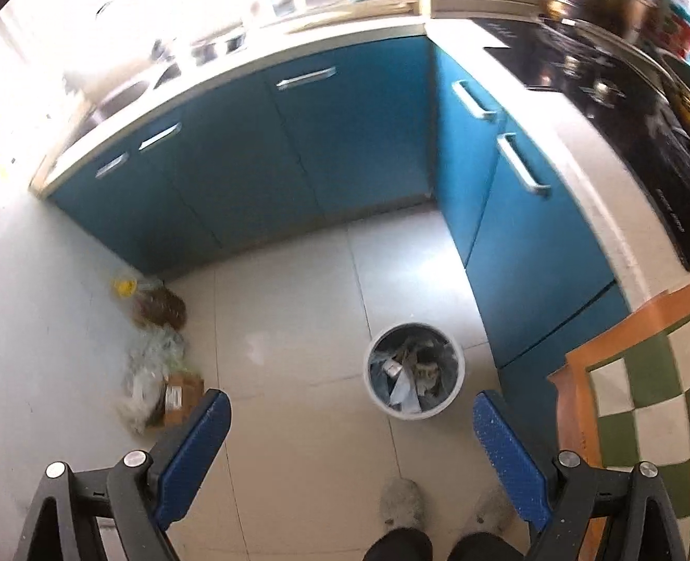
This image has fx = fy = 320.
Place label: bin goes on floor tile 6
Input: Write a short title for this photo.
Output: Kitchen with blue cabinets
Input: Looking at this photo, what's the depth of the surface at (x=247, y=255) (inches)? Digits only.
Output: 50.1
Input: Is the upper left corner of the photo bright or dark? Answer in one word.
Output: Bright
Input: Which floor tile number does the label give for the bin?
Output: Tile 6
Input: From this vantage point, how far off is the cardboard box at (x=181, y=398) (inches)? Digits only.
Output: 35.5
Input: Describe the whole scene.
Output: A kitchen is seen from above, with blue cabinets under a light countertop and a black cooktop on the right. A round bin with rubbish in it stands on the pale tiled floor, and a bottle, plastic bags and a small box sit by the left wall. Two dark gripper jaws with blue pads and a person's feet show at the bottom.
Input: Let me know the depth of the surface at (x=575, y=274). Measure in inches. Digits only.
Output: 14.4
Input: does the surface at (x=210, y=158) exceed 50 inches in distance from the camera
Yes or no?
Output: no
